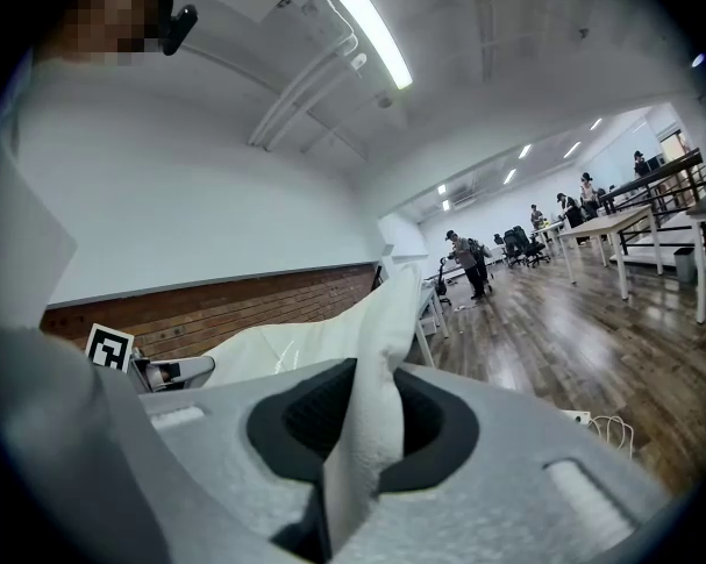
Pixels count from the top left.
Tell me the distance from the viewpoint to the surface at column 342, row 255. Use cm. No need to be exact. Answer in JSON.
Answer:
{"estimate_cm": 201}
Give me the range from the camera to the surface at column 499, row 222. Use cm. No need to be exact. Answer in JSON.
Answer:
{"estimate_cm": 404}
Is the distance from the camera to the surface at column 334, row 206 smaller than the distance from the camera to the surface at column 204, row 297? Answer in JSON.
Answer:
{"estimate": false}
Checking: how far is the surface at column 369, row 214 from my camera right now? Use cm. No need to be exact. Answer in JSON.
Answer:
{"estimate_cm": 274}
Which of the two, the surface at column 435, row 255 or the surface at column 382, row 158, is further from the camera? Answer in JSON.
Answer:
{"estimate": "surface at column 435, row 255"}
Estimate the real-world distance between the surface at column 499, row 222 and the surface at column 334, row 206. Use cm. No need to be exact. Answer in JSON.
Answer:
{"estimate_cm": 495}
Find the real distance, not the image one, between the surface at column 382, row 158 and the surface at column 342, row 255. Use cm. No need to be exact. Answer in JSON.
Answer:
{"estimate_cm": 184}
